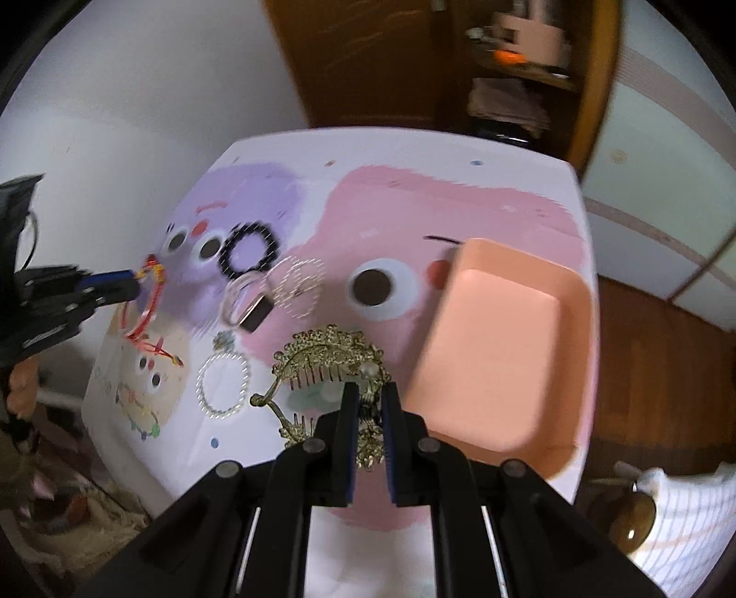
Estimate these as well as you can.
> closer to camera: the surface at (310, 366) or the surface at (491, 416)?
The surface at (310, 366).
> how far away is the surface at (270, 163) from the camera in this shot
411 millimeters.
> How far is the surface at (469, 123) from where the picture was taken?
1115 millimeters.
> From the viewpoint of this shot, is the surface at (491, 247) under 100 millimeters away? Yes or no?
No.
> I need the actual distance from the surface at (491, 247) to the surface at (270, 163), not the on-screen one.
390 millimeters.
> So which is further, the surface at (582, 313) or the surface at (226, 289)?
The surface at (226, 289).
> Determine the distance from the surface at (491, 416) to the surface at (226, 289).
300 millimeters.
